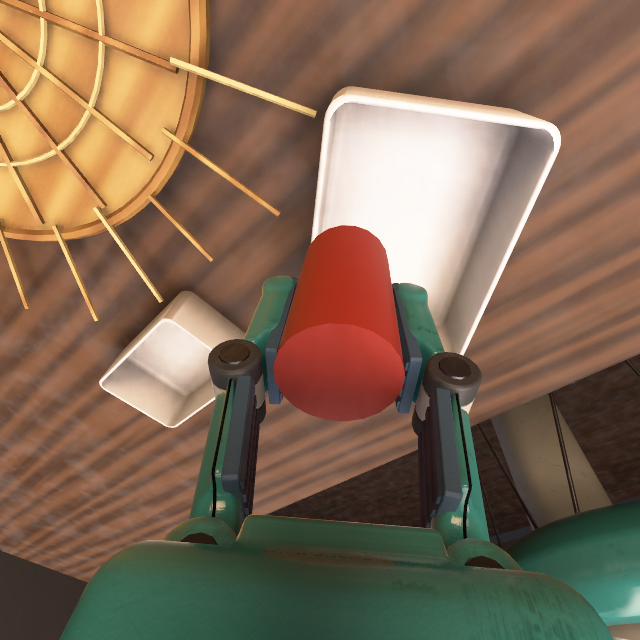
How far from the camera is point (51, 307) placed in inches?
14.62

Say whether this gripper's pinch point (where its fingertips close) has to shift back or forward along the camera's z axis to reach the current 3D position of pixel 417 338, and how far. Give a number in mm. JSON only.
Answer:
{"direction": "back", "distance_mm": 24}

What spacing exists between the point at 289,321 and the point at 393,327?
0.097 ft

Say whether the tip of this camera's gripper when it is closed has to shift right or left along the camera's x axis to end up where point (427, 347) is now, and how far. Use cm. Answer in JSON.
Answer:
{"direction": "right", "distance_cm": 2.4}

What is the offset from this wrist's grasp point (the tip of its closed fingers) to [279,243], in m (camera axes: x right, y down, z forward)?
(-0.043, -0.067, 0.174)

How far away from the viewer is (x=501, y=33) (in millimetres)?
219

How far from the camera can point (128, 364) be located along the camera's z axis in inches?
15.56

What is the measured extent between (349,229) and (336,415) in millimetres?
74

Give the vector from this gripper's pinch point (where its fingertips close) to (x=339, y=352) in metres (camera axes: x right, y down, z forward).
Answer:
(-0.003, 0.006, -0.041)

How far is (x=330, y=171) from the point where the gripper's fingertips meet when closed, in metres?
0.17

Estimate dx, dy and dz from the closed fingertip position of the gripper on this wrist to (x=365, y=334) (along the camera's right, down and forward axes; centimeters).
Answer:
(0.3, 0.1, -4.5)

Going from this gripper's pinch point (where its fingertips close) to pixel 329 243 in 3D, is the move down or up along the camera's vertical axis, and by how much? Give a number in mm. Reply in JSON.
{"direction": "up", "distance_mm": 31}

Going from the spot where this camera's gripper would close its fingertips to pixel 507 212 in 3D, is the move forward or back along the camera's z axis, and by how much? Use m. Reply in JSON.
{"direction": "forward", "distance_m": 0.106}

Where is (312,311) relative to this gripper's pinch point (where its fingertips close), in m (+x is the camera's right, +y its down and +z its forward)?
(-0.010, -0.005, -0.038)

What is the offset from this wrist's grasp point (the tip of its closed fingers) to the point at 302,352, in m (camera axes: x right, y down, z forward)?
(-0.013, 0.006, -0.039)

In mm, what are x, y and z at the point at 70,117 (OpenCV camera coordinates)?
(-172, -139, 252)

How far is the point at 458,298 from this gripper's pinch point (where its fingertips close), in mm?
203

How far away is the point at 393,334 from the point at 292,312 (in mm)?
30

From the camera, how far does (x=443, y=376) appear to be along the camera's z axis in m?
0.10

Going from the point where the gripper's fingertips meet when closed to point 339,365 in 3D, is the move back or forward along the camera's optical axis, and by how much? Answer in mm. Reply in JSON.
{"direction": "back", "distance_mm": 38}
